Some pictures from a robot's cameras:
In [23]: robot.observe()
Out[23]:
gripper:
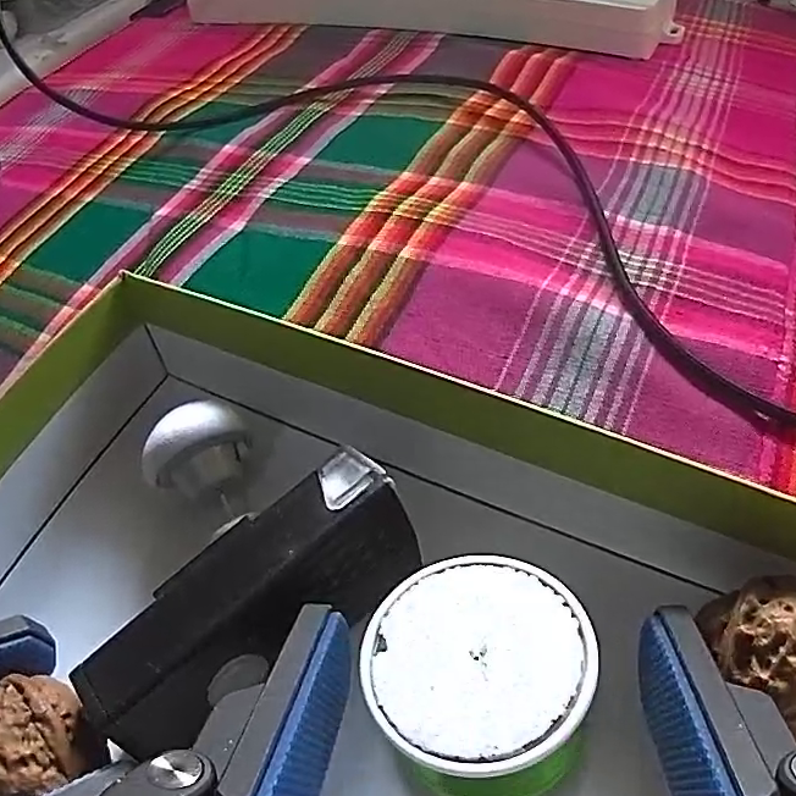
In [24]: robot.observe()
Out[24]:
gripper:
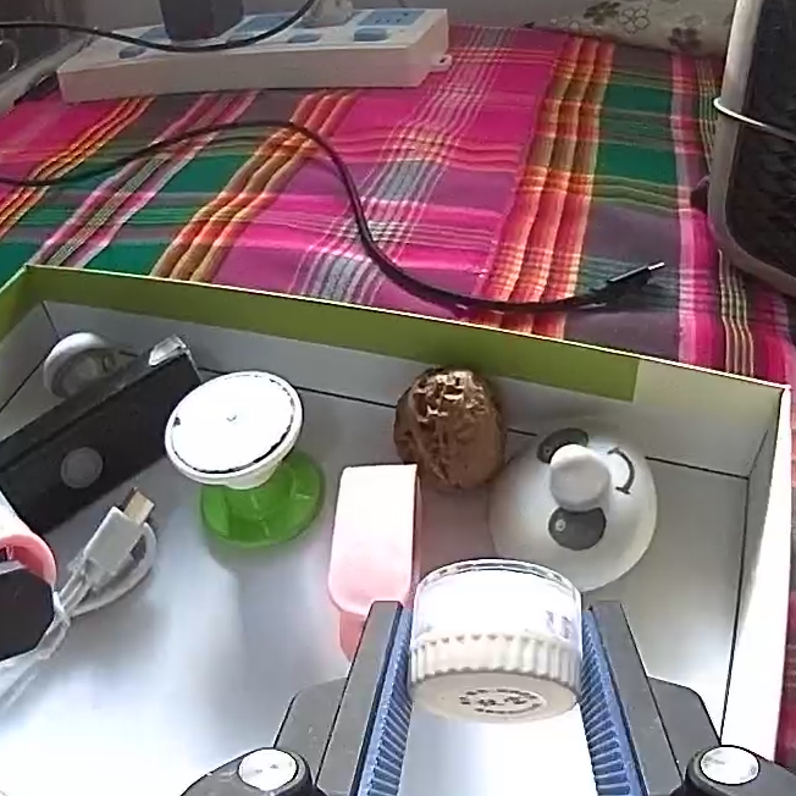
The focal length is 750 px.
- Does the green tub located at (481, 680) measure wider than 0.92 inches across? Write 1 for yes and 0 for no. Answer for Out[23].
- 1
